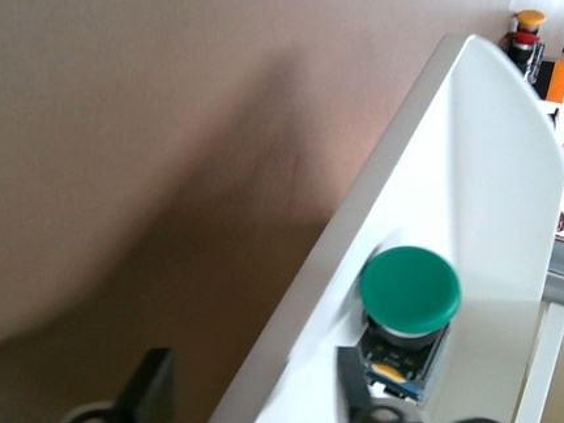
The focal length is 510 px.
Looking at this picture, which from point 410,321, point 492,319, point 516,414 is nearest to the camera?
point 410,321

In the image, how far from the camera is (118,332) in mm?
210

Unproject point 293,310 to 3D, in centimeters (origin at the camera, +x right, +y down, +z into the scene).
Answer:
(0.4, 3.1, 16.2)

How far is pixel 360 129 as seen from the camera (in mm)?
355

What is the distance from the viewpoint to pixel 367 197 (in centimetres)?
18.3

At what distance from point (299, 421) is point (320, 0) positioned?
203 millimetres

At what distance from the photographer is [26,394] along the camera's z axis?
0.592 ft

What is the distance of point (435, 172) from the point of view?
266mm

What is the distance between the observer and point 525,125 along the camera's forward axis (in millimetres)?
271

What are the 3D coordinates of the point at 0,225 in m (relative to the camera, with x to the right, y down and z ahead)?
(-0.084, 0.004, 0.152)

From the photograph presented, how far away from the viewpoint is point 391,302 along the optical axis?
0.203 m

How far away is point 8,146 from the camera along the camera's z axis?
14.6 cm

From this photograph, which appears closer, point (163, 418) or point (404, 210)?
point (163, 418)

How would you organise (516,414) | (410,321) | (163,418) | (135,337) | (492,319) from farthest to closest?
(492,319)
(516,414)
(135,337)
(410,321)
(163,418)

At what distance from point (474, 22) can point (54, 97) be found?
0.488m

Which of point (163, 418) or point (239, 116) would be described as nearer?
point (163, 418)

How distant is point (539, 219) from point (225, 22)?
0.759ft

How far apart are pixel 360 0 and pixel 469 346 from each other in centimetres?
25.5

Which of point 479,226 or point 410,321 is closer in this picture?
point 410,321

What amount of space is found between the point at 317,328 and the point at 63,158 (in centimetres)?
9.9

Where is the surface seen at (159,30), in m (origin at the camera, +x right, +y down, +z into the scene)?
(-0.044, -0.065, 0.179)

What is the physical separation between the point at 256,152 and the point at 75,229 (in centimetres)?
10.4

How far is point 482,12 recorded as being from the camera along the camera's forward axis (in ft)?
1.772
